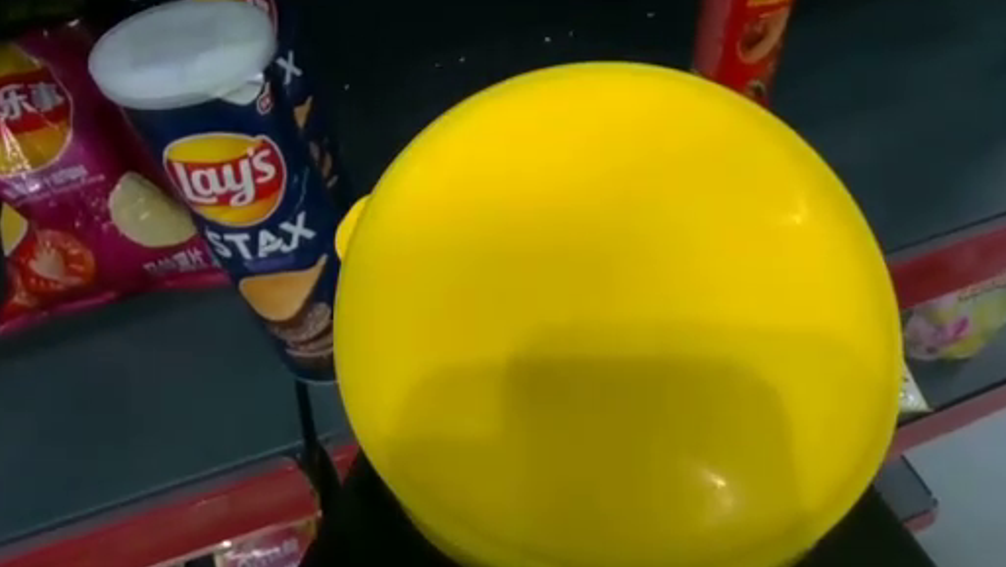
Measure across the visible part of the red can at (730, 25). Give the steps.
Real size ~ 6.1 cm
Opposite edges: (700, 18), (781, 39)
Size in pixels = sqrt((781 - 700)**2 + (39 - 18)**2) = 84 px
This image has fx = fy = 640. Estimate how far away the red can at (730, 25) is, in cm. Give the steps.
Depth = focal length * real size / size in pixels = 640 * 6.1 / 84 = 46.5 cm
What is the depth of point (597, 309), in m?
0.064
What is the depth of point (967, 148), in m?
0.506
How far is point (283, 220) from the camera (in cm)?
29.1
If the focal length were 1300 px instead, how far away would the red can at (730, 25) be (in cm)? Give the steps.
Depth = focal length * real size / size in pixels = 1300 * 6.1 / 84 = 94.4 cm
